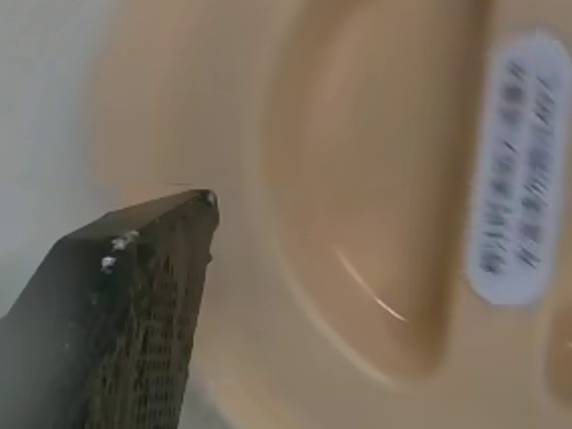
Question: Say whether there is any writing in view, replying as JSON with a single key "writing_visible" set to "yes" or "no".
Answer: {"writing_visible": "yes"}

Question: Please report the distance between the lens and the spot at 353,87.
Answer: 0.124 m

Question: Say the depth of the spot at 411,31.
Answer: 0.122 m

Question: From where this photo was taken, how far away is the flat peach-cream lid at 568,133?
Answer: 0.110 m

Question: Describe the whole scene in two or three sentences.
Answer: A peach-cream plastic item with rounded edges and a recessed area fills most of the view, resting on a pale grey surface. A whitish label with rows of dark, blurry characters is on its right side. A dark, worn gripper finger with a ridged face reaches in from the lower left.

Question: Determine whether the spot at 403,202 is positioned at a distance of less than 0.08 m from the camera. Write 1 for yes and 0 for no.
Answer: 0

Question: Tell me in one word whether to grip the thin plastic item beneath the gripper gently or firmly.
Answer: Gently

